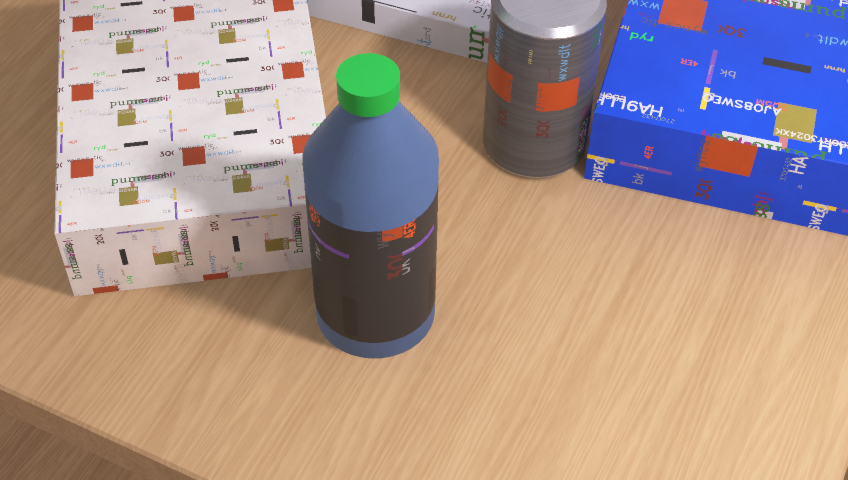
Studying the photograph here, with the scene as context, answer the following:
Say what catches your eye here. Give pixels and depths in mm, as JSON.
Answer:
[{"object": "can", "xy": [541, 83], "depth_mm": 761}, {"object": "bottle", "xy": [372, 214], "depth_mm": 645}]

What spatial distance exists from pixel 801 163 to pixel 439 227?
8.47 inches

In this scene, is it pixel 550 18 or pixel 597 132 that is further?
pixel 597 132

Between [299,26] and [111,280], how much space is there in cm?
20.1

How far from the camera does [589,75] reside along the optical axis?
2.534 feet

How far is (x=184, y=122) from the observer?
0.775 meters

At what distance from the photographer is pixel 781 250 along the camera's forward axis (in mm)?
791

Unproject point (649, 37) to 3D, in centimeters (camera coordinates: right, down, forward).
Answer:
(14.1, -12.6, 82.5)

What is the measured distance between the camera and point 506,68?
0.765 m

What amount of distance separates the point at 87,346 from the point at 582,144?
1.052ft

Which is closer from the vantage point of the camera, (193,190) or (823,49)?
(193,190)

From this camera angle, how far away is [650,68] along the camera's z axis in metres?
0.806

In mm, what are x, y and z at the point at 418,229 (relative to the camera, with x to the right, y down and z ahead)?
(-3, -5, 668)

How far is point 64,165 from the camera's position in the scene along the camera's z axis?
2.467ft

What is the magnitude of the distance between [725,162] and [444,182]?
17.1 centimetres

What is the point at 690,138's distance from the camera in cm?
77.6

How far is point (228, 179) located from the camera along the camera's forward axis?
746 mm
